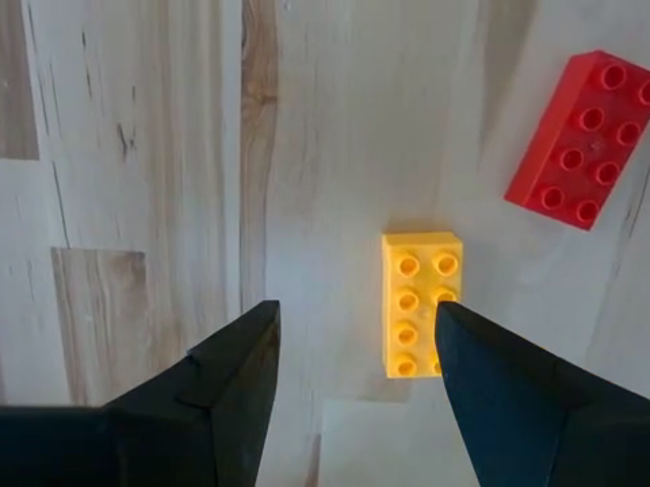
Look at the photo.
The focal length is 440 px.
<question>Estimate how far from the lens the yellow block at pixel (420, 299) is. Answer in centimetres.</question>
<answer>18.7 cm from the camera.</answer>
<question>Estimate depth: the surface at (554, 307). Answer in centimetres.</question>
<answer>About 21.2 cm.</answer>
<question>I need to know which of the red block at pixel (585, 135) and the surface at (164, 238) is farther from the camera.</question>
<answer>The surface at (164, 238) is further away.</answer>
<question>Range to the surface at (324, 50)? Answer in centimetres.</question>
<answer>18.5 cm, roughly.</answer>
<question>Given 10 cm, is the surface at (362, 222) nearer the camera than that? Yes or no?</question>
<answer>no</answer>
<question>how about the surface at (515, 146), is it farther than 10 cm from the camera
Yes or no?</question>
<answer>yes</answer>
